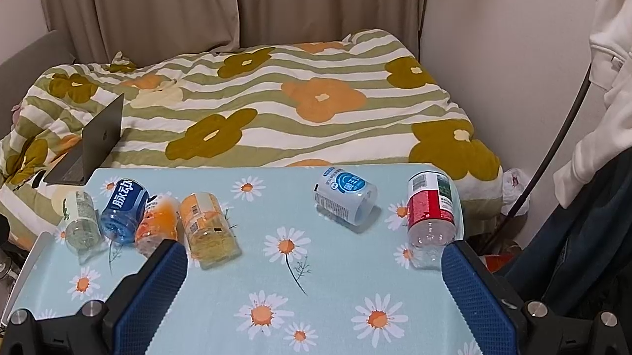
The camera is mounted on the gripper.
1. Would you say the white-blue cup at column 346, row 195 is narrower than 20 centimetres? Write 1 for yes and 0 for no.
1
2. Tell me the move, in the camera's own directions (left/right, up/down, forward/back), that brings the red cup at column 430, row 216 to where the white-blue cup at column 346, row 195 is. Measure in centimetres. Roughly is fine.
left by 10 centimetres / up by 2 centimetres / forward by 4 centimetres
